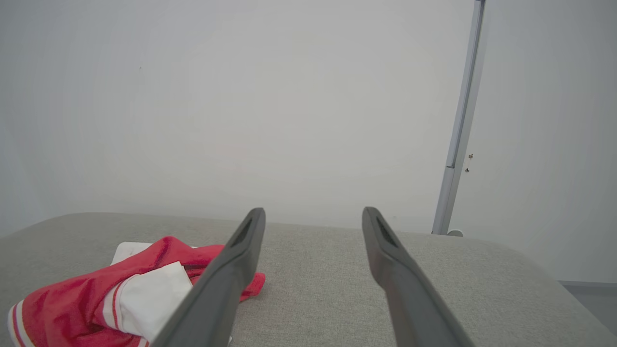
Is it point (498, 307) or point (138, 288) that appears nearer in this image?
point (138, 288)

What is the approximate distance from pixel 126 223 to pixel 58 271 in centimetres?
16.3

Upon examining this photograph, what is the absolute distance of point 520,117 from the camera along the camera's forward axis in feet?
1.86

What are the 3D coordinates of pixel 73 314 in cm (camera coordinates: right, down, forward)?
(-22.4, 13.6, 21.8)

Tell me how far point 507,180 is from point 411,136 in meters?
0.29

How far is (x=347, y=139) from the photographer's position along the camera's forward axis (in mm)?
589

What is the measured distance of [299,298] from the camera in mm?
306

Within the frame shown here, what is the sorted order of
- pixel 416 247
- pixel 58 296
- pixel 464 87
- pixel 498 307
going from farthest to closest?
pixel 464 87 > pixel 416 247 > pixel 498 307 > pixel 58 296

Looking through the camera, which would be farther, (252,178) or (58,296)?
(252,178)

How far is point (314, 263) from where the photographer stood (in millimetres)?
371

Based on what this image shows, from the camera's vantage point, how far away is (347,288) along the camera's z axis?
32.2 centimetres

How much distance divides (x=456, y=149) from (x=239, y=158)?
21.79 inches

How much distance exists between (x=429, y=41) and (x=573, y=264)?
79.1 centimetres

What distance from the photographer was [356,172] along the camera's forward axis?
0.61 metres

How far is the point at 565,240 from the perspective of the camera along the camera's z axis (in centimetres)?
65.2

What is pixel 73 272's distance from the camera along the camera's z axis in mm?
353

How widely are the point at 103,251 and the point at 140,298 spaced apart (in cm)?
26.1

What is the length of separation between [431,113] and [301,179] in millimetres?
349

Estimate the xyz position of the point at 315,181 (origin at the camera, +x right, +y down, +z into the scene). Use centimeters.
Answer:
(2.2, 2.3, 63.1)

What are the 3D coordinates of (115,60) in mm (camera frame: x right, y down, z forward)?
(-478, -283, 581)

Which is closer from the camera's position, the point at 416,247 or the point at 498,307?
the point at 498,307

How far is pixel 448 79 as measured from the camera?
20.79 inches

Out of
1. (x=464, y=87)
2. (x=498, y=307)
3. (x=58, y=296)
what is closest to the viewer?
(x=58, y=296)
